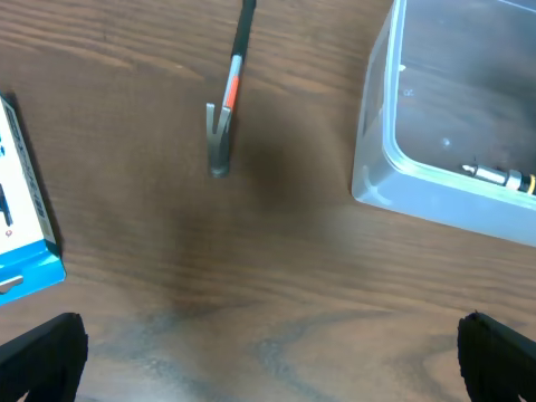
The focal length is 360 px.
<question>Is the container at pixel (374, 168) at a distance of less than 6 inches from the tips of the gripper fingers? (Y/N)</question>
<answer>N.</answer>
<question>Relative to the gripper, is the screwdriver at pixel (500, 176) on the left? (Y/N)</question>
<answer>N.</answer>
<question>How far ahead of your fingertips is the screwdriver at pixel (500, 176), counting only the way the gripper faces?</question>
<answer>Approx. 9.1 inches.</answer>
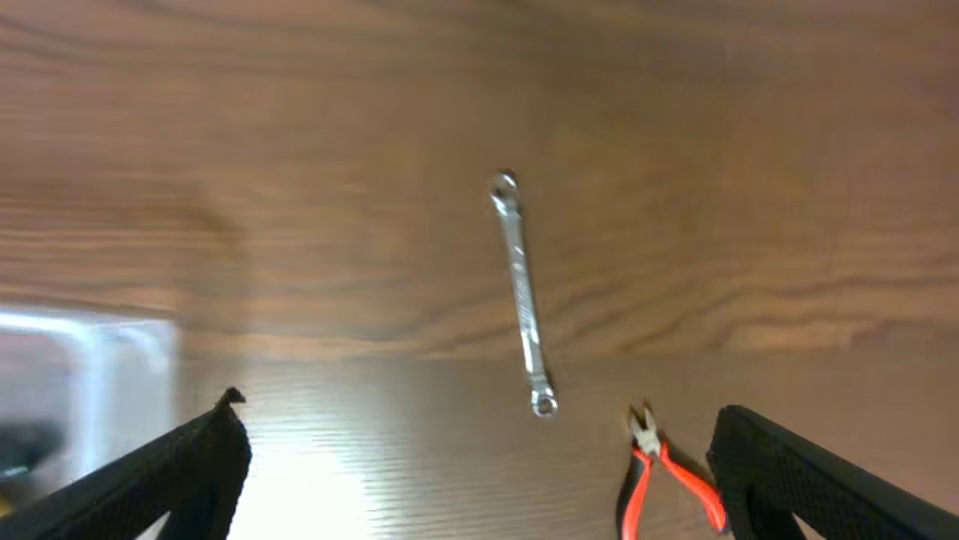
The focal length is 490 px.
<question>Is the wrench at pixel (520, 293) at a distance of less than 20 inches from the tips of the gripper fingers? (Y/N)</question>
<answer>Y.</answer>
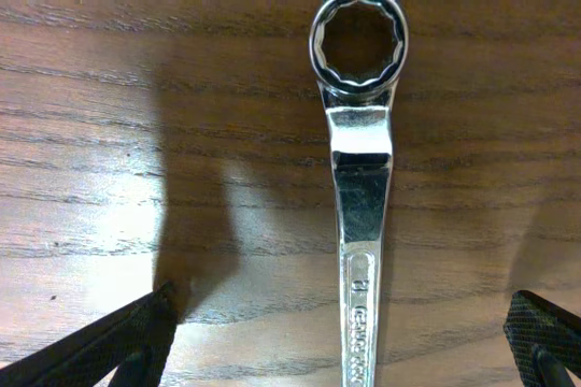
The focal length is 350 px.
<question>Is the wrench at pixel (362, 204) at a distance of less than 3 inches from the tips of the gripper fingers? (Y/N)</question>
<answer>Y.</answer>
